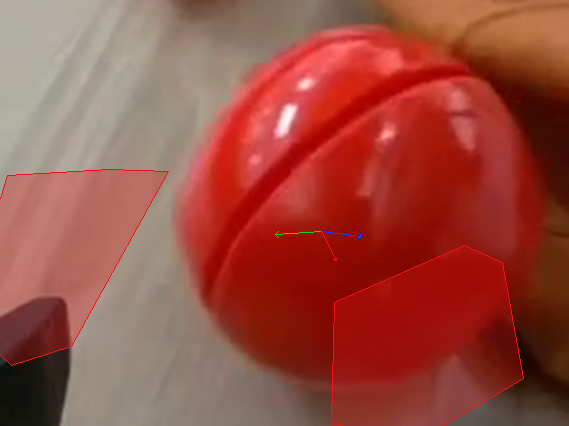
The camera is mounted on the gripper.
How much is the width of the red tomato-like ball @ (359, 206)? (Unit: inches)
Approx. 2.1 inches
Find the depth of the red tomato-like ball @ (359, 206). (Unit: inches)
Approx. 4.1 inches
